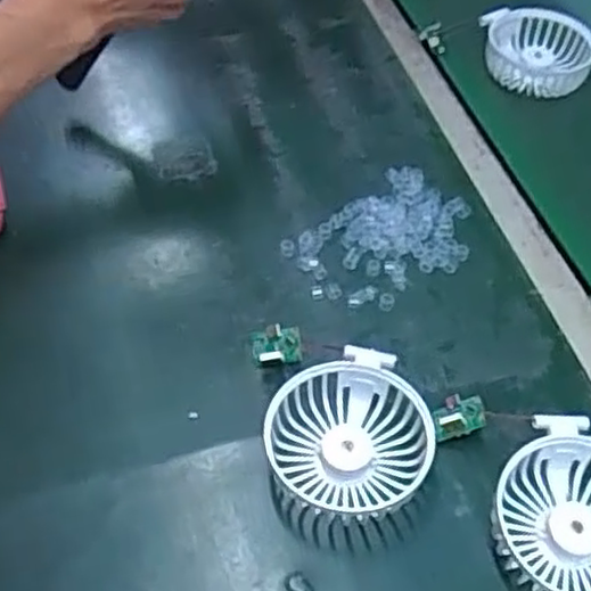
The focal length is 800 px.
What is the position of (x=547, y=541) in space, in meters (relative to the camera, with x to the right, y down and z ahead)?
(0.131, 0.128, 0.406)

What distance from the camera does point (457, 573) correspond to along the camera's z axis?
40.8cm

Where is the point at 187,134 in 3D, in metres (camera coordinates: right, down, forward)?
(-0.082, -0.122, 0.620)

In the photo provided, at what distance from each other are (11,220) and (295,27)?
29.4 centimetres

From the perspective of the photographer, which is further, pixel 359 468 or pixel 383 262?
pixel 383 262

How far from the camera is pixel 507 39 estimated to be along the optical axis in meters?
0.691

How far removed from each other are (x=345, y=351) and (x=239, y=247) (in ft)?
0.409

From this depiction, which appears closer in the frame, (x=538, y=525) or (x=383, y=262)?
(x=538, y=525)

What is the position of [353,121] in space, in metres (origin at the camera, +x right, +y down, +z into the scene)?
(0.046, -0.136, 0.630)

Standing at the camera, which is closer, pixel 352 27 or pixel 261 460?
pixel 261 460

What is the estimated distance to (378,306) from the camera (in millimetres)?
515

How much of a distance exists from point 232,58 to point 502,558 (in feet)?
1.492

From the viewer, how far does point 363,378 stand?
17.82 inches

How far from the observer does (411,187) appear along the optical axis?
57.6 centimetres

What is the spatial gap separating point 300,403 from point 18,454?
0.522ft

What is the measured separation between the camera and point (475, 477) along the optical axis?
17.41 inches

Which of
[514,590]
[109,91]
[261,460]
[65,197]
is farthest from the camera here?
[109,91]

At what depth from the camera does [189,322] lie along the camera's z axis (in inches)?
20.08

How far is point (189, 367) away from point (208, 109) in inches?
9.32

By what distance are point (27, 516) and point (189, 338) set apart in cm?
14.3

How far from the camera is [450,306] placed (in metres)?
0.517

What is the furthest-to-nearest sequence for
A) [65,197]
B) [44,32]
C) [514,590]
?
1. [65,197]
2. [44,32]
3. [514,590]

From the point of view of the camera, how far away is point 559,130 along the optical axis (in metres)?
0.763
